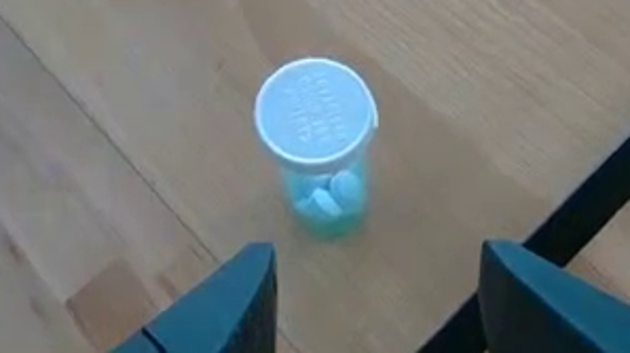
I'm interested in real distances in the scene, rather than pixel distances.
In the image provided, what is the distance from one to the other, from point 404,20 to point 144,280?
20.3 cm

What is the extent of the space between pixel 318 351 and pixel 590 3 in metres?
0.144

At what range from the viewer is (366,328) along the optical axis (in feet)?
0.635

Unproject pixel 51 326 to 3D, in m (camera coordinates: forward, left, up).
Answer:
(0.351, 0.133, -0.076)

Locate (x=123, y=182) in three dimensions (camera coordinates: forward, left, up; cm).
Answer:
(37.8, 10.5, -0.3)

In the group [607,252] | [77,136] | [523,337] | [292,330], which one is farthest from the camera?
[77,136]

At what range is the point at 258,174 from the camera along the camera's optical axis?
0.700 feet

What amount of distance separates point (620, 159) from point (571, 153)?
0.111 ft

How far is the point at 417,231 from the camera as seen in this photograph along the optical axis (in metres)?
0.202

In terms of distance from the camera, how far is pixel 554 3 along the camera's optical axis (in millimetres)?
227

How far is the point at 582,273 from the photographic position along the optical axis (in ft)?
1.134

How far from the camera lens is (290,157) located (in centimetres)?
15.0

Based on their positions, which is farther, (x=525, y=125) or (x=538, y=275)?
(x=525, y=125)

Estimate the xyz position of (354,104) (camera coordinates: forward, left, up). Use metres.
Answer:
(0.153, -0.009, 0.016)

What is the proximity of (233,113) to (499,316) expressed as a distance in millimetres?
141

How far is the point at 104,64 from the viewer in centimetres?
23.2

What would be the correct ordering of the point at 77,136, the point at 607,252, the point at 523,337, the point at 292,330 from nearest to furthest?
the point at 523,337 → the point at 292,330 → the point at 607,252 → the point at 77,136

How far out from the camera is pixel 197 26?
0.235 m

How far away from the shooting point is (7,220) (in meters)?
0.374

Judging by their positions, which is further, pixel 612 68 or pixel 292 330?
pixel 612 68

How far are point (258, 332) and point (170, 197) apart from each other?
0.437 ft

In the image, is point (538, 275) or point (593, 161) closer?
point (538, 275)

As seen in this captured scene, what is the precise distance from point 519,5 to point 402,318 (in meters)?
0.112
